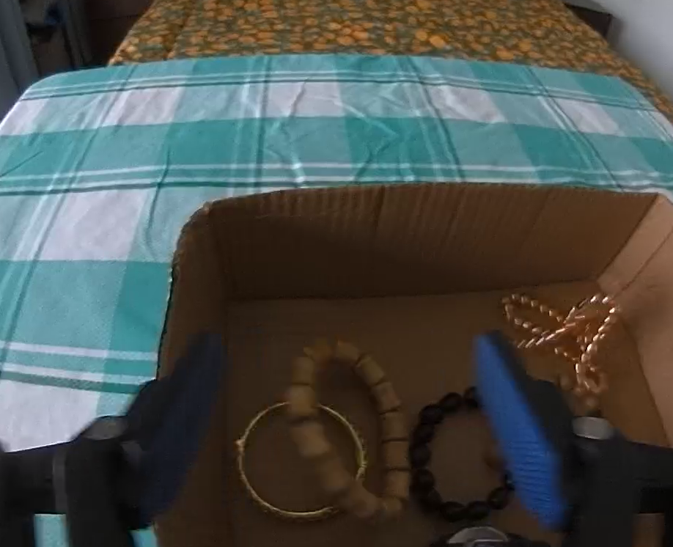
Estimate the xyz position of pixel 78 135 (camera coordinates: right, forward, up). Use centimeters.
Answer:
(-26.3, 39.0, 13.2)

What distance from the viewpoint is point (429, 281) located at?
0.28 metres

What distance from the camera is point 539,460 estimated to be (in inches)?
2.90

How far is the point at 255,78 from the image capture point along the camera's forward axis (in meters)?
0.47

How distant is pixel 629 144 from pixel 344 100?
1.133ft

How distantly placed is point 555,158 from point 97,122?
0.47 m

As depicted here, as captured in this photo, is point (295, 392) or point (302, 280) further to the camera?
point (302, 280)

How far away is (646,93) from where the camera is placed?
1160mm

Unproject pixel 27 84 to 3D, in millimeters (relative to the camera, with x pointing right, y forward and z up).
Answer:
(-1209, 1341, 687)

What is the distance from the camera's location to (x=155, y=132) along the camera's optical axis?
395mm

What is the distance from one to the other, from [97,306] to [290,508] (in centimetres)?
17.9

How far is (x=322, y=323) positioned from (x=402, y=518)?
0.412ft

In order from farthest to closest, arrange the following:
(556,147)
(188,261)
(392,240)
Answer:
(556,147) → (392,240) → (188,261)

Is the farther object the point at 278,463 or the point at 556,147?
the point at 556,147

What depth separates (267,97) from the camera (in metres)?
0.44

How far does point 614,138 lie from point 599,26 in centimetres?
220.0

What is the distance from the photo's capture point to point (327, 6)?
1356 mm

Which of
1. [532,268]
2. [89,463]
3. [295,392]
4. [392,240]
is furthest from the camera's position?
[532,268]

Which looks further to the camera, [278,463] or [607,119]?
[607,119]

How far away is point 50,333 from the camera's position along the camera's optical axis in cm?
25.8

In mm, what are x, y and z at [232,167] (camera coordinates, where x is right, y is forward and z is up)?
(-89, 369, 88)

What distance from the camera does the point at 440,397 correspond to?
0.25m

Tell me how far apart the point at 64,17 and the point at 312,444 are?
2.15 metres
